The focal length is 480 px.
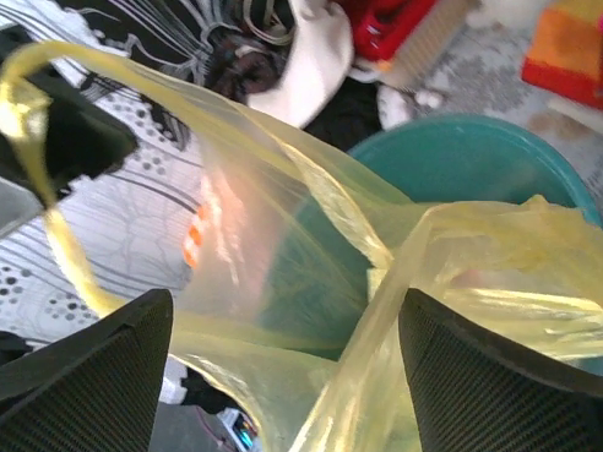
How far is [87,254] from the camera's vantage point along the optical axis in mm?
859

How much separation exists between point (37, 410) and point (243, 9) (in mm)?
908

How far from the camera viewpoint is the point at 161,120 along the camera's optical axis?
86.0 cm

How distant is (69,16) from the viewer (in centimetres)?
72.3

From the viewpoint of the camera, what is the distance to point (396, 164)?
0.367m

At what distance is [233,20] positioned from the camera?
0.880m

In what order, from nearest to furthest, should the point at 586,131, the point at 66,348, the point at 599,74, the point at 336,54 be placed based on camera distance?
the point at 66,348 < the point at 599,74 < the point at 586,131 < the point at 336,54

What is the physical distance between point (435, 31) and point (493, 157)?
1.408 ft

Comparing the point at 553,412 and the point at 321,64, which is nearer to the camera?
the point at 553,412

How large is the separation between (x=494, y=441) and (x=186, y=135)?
2.889 ft

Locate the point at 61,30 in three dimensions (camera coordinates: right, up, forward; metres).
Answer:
(-0.370, 0.303, 0.722)

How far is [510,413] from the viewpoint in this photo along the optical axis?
7.5 centimetres

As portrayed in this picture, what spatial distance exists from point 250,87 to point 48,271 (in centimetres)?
48.4

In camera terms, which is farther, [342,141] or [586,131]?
[342,141]

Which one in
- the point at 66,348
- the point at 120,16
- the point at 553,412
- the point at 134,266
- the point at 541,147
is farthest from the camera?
the point at 134,266

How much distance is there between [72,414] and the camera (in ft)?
0.256

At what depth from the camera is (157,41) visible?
813 millimetres

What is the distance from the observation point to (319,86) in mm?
714

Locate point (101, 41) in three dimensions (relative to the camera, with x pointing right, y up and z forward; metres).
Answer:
(-0.325, 0.299, 0.761)

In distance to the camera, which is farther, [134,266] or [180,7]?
[134,266]

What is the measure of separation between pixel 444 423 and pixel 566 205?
7.53 inches

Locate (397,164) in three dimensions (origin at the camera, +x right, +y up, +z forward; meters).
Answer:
(0.073, 0.046, 0.367)

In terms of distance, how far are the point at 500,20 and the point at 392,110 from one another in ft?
0.594
